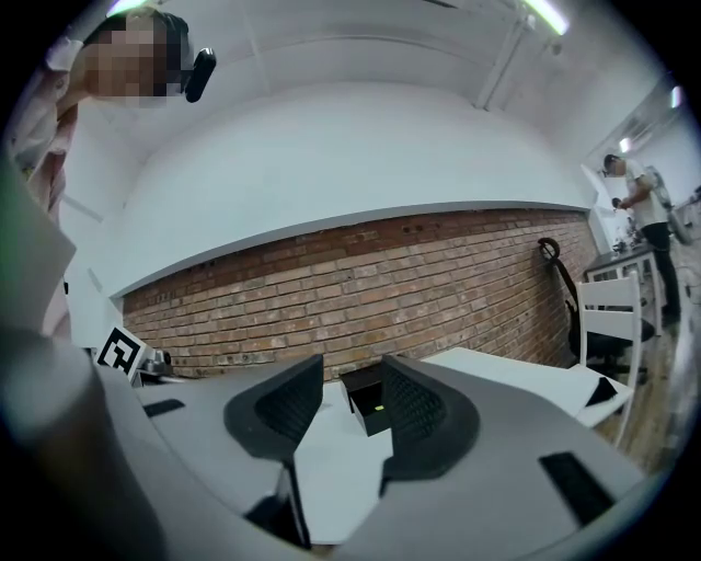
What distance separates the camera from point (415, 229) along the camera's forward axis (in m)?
0.81

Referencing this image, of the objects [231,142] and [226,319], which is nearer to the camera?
[226,319]

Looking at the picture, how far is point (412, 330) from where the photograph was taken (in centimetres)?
69.6

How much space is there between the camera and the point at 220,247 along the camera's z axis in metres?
0.65

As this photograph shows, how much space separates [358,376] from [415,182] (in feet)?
2.87

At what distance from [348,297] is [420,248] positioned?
1.421ft

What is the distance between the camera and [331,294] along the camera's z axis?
0.73 meters

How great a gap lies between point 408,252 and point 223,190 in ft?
3.43

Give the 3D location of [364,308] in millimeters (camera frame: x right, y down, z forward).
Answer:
(56, 136, 720)

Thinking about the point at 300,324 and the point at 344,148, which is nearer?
the point at 300,324

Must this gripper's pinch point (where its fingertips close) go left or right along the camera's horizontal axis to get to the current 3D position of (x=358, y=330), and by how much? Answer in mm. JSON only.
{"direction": "right", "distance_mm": 38}

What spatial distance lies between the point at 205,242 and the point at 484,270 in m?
1.46

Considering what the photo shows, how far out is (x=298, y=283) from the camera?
2.444 feet

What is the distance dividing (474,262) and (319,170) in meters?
0.95

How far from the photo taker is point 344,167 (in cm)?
73.4

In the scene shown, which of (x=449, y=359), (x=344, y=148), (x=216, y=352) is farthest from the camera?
(x=344, y=148)

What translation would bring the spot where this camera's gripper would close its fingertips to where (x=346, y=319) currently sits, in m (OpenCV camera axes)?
(-0.015, 0.130, 0.602)

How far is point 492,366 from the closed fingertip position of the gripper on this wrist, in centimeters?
57.3

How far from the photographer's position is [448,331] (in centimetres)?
69.2

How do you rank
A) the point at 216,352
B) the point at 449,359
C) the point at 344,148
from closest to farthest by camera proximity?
the point at 449,359 < the point at 216,352 < the point at 344,148

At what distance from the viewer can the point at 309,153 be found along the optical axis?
75.9cm

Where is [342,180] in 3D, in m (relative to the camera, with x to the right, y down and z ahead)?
(-0.044, -0.461, 0.713)

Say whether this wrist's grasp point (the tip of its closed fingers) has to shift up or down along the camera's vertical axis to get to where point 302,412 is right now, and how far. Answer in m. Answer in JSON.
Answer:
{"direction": "down", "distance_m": 0.021}

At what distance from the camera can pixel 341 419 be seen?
371 millimetres

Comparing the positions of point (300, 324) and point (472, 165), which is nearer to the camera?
point (300, 324)

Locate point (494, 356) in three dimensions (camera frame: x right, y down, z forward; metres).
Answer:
(0.498, 0.276, 0.436)

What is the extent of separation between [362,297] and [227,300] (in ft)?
2.23
